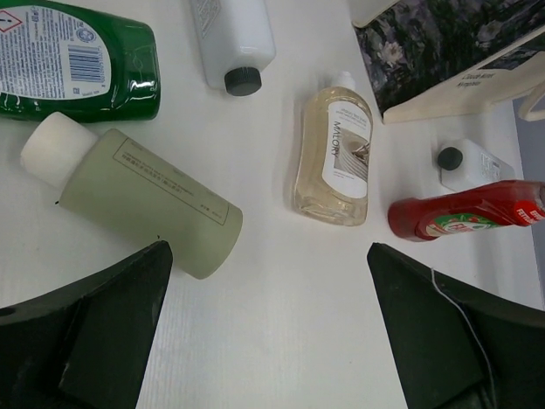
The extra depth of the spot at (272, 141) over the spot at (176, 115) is 2.2 inches.
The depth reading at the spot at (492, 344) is 2.6 inches.
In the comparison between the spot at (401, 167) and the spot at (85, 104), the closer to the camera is the spot at (85, 104).
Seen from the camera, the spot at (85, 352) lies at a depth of 3.2 inches.
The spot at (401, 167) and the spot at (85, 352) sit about 19.4 inches from each other.
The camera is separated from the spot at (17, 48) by 9.2 inches.
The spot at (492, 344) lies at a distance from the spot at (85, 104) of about 11.1 inches.
